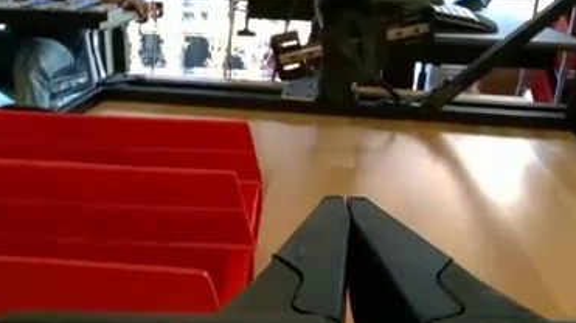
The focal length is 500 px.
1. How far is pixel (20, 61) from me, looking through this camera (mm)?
The z-distance from the camera to pixel (20, 61) is 2411mm.
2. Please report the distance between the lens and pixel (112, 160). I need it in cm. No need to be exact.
In this image, the depth of pixel (112, 160) is roughly 42cm.
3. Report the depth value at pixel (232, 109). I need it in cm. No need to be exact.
The z-distance from the camera to pixel (232, 109) is 78cm.
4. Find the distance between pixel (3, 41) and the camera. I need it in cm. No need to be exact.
The estimated depth of pixel (3, 41) from the camera is 246cm.
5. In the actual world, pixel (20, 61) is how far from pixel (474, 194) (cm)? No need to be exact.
Going straight from pixel (20, 61) to pixel (474, 194) covers 246cm.
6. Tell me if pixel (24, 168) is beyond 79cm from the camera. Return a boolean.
False
